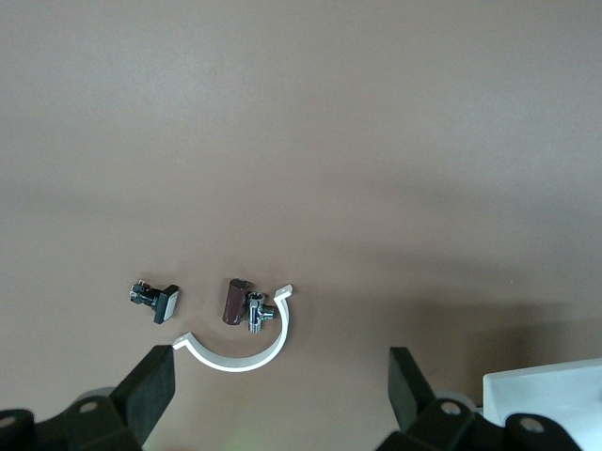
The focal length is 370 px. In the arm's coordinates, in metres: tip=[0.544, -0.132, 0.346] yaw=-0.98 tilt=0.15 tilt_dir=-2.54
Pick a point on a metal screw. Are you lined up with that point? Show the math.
Metal screw: pixel (530, 423)
Going straight down, the gripper lands at: (295, 215)
Gap right in the image ≈ 0.070 m
Gap up in the image ≈ 0.024 m, ignoring height (the point only appears below the landing spot because of the viewpoint)
Image right, in the arm's axes = (cos(yaw), sin(yaw)) = (cos(-0.98), sin(-0.98)) = (0.557, -0.830)
Image up, in the arm's axes = (-sin(yaw), cos(yaw)) = (0.830, 0.557)
Move = gap right · image right + gap up · image up = 0.070 · (0.557, -0.830) + 0.024 · (0.830, 0.557) = (0.059, -0.045) m
Goal = tip + move = (0.544, -0.132) + (0.059, -0.045) = (0.603, -0.177) m
Length of the move = √(0.059² + (-0.045)²) = 0.074 m
Lined up (within 0.02 m)? 0.074 ≥ 0.02, so no
